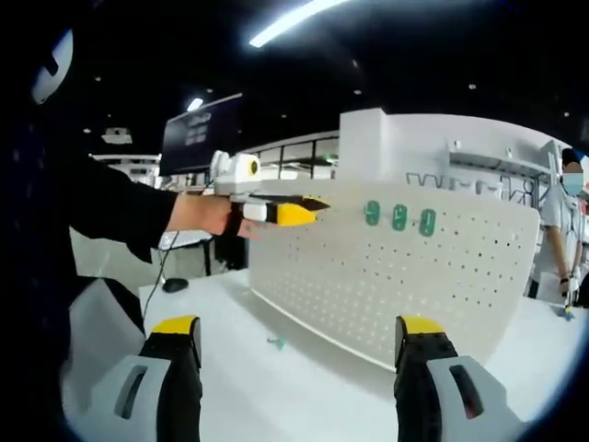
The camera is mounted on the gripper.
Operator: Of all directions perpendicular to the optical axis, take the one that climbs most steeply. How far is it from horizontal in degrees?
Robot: 83
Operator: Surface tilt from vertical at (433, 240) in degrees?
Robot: 0
